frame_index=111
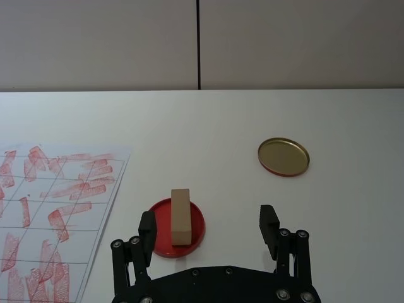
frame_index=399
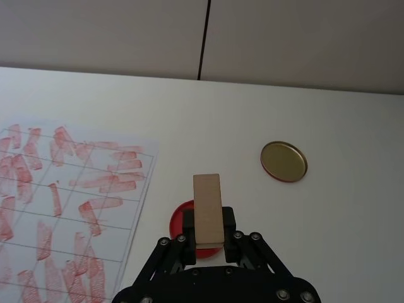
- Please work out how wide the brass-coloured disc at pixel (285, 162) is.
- 68 millimeters
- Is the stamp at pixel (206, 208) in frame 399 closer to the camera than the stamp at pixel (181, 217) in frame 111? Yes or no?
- yes
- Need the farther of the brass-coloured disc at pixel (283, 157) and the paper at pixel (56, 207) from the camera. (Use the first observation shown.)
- the brass-coloured disc
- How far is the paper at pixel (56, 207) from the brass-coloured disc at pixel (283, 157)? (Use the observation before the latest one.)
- 281 millimeters
